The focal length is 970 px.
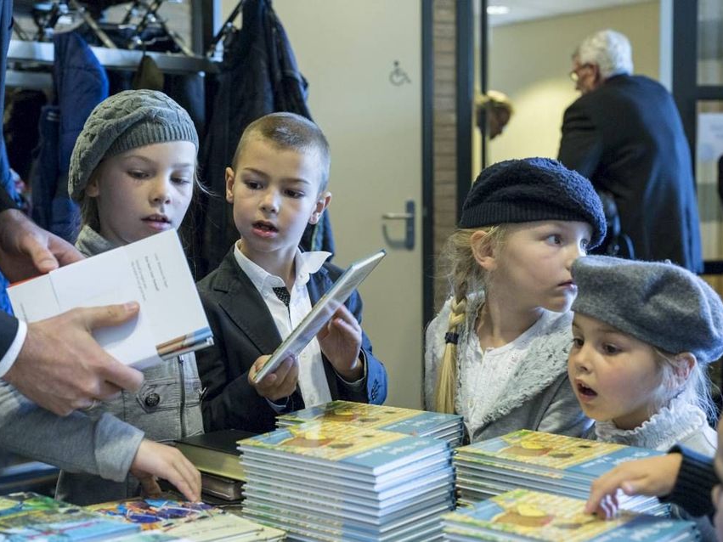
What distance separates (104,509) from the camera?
1308mm

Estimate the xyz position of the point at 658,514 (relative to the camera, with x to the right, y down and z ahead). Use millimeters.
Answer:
(379, 311, 1249)

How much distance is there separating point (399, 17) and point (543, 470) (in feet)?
14.9

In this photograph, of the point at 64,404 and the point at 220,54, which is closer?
the point at 64,404

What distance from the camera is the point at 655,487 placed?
1174 mm

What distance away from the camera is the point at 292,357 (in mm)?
1681

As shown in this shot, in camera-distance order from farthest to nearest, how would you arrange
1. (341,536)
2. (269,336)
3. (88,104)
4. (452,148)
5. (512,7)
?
1. (512,7)
2. (452,148)
3. (88,104)
4. (269,336)
5. (341,536)

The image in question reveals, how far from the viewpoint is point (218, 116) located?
361cm

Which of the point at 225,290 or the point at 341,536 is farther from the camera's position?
the point at 225,290

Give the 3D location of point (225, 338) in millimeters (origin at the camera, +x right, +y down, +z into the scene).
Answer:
(-288, 143, 2054)

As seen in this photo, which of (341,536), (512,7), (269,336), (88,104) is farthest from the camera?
(512,7)

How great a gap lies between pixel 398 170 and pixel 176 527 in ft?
14.3

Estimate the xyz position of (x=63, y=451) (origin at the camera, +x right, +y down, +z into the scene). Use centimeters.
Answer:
(-47, 28, 151)

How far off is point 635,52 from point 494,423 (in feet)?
23.6

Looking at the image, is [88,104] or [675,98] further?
[675,98]

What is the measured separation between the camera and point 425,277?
5.50m

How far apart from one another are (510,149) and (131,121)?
8.24 meters

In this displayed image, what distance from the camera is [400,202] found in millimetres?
5493

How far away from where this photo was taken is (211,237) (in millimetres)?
3553

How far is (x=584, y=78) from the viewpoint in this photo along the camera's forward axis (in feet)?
16.7

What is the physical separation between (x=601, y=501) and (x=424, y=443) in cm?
27

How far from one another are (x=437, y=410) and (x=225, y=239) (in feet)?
5.62

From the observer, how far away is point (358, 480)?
1209 millimetres
